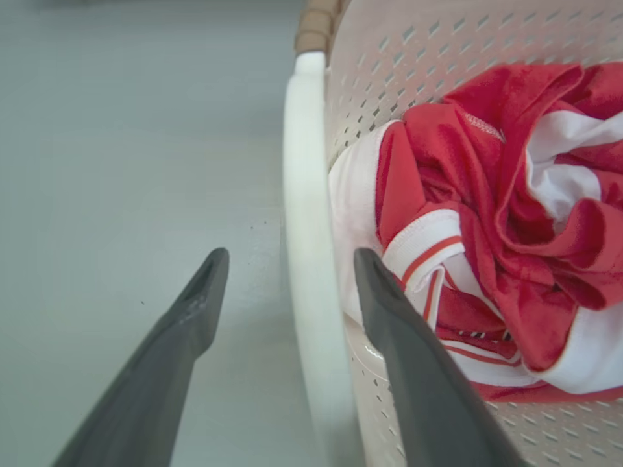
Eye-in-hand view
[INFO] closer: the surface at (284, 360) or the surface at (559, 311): the surface at (559, 311)
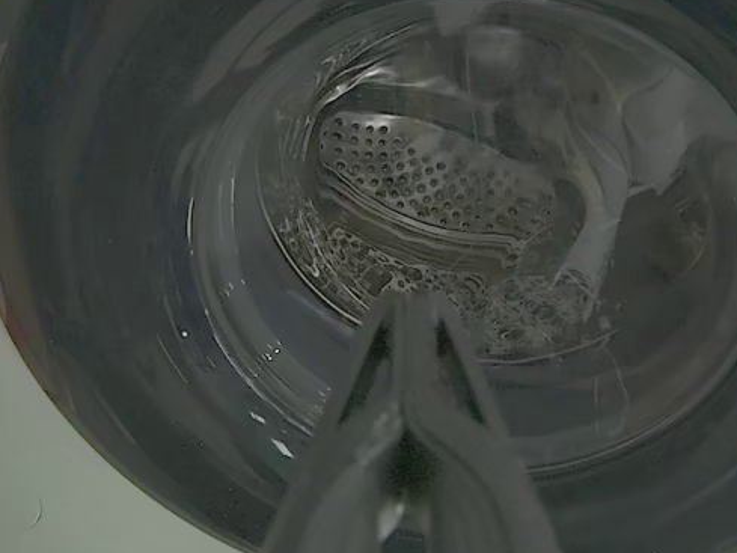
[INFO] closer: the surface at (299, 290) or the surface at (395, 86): the surface at (395, 86)
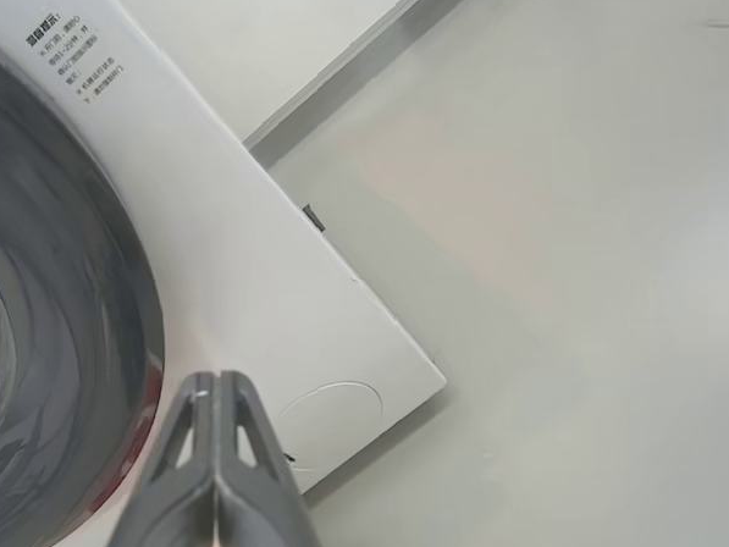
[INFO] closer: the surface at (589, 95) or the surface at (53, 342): the surface at (53, 342)
